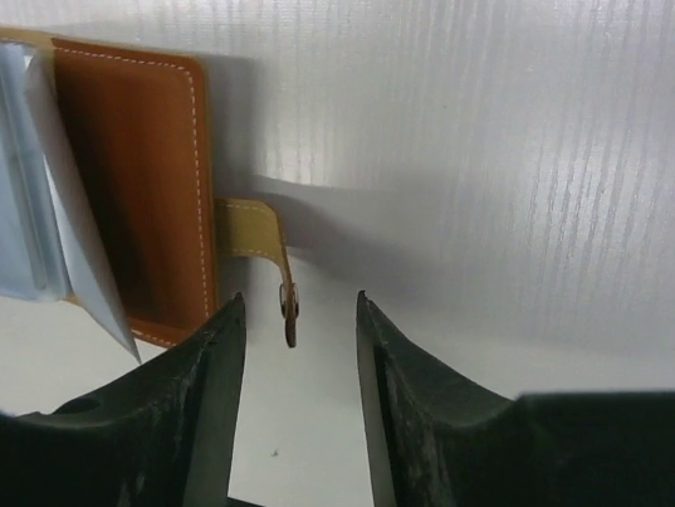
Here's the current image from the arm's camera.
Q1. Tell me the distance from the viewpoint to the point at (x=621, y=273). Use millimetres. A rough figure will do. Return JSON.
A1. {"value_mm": 144}

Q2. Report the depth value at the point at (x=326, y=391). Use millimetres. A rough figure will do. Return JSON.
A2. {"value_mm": 188}

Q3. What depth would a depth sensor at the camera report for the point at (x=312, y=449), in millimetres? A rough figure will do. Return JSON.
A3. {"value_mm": 203}

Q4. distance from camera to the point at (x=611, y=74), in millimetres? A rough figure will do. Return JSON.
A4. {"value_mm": 124}

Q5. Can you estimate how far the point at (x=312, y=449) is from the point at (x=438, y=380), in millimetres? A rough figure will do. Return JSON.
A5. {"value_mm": 132}

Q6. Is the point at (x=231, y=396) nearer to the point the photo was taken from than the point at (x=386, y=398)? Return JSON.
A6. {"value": false}

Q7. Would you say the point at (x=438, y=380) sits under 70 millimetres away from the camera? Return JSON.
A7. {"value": false}

